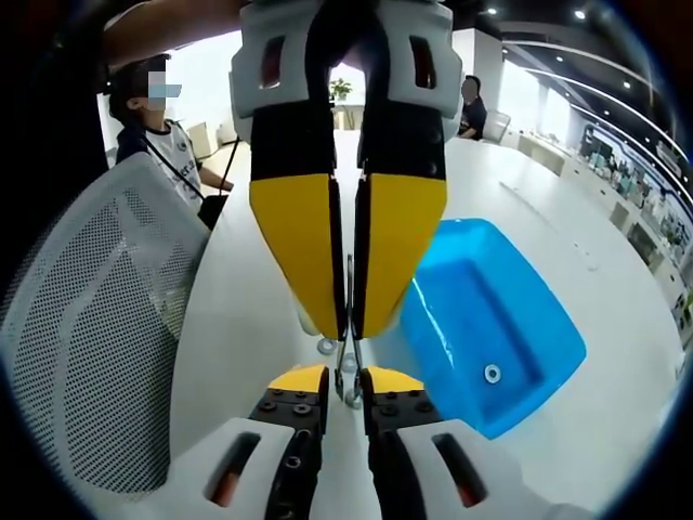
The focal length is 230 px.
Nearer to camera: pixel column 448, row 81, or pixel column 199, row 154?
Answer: pixel column 448, row 81
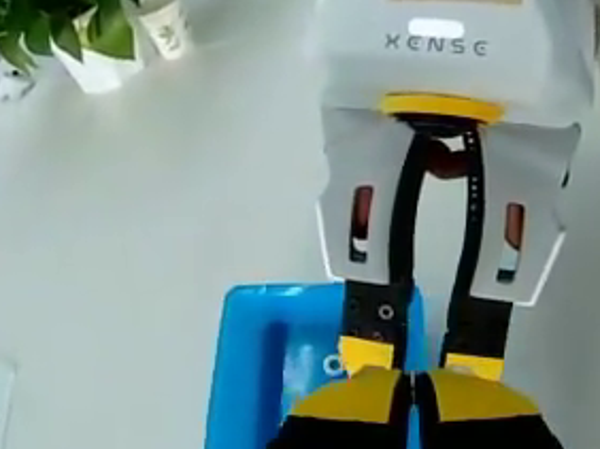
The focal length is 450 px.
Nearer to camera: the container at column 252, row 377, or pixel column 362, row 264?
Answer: pixel column 362, row 264
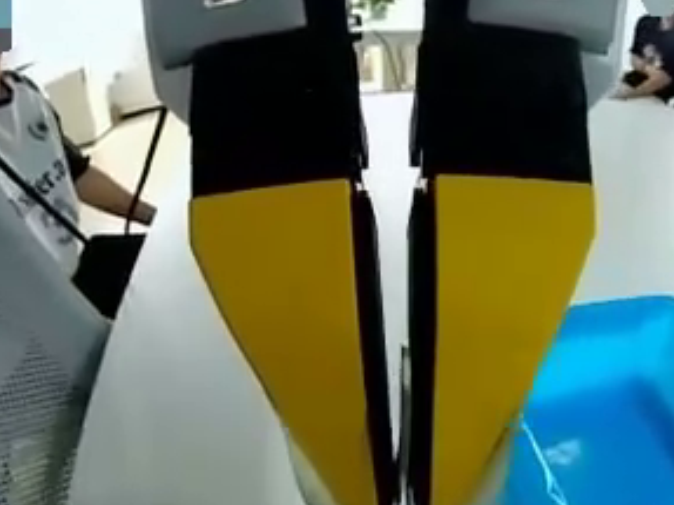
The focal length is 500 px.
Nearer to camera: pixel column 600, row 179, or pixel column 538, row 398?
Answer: pixel column 538, row 398
